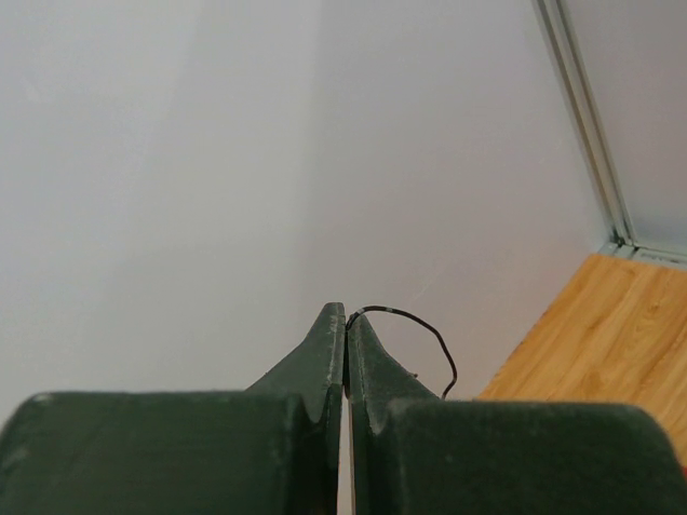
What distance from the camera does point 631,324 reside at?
0.703m

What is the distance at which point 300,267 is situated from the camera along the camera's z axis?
0.552m

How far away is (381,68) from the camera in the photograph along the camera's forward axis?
0.551 m

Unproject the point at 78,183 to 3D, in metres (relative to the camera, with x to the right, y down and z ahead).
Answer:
(-0.236, -0.066, 0.416)

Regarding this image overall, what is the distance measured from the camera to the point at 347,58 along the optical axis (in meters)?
0.524

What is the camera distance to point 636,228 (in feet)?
2.745

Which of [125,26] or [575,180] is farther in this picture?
[575,180]

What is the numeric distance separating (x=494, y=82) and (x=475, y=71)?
39 millimetres

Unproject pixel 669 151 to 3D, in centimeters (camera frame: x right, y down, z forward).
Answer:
(49.1, -16.0, 69.1)

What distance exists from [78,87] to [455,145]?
1.467ft

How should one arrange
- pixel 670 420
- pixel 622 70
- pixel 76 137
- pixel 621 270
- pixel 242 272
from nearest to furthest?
pixel 76 137
pixel 242 272
pixel 670 420
pixel 622 70
pixel 621 270

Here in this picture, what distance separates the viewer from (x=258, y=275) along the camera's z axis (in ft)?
1.727

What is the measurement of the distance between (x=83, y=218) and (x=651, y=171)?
0.799 meters

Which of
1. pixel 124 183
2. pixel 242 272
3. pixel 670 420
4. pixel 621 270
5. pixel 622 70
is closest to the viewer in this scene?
pixel 124 183

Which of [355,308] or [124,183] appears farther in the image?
[355,308]

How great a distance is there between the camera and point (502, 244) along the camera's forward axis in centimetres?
72.6

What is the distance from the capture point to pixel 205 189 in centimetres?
47.5

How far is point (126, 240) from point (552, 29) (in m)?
0.639

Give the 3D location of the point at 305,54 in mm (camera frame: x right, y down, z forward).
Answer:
(-41, -216, 498)

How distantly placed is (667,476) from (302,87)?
1.698ft

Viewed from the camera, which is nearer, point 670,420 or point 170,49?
point 170,49

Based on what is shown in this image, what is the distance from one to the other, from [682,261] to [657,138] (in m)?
0.222

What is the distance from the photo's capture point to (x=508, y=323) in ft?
2.517
